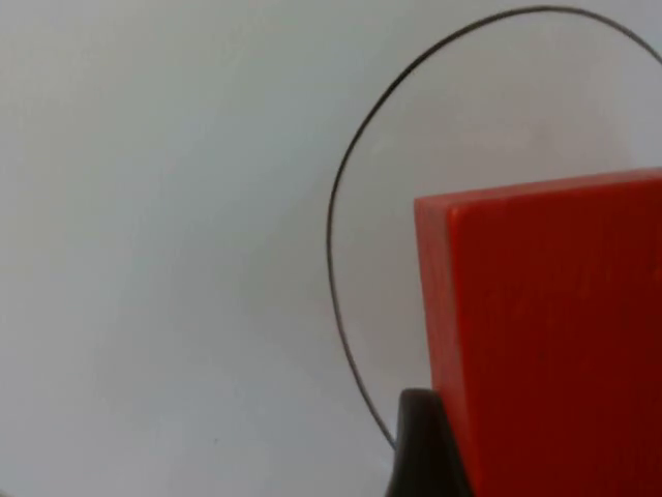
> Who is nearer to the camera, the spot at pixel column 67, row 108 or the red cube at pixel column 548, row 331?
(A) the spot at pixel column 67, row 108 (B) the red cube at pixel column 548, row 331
(B)
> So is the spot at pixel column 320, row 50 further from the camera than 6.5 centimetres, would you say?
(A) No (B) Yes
(B)
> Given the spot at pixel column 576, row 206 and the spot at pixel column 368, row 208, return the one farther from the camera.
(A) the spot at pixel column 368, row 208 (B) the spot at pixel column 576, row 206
(A)
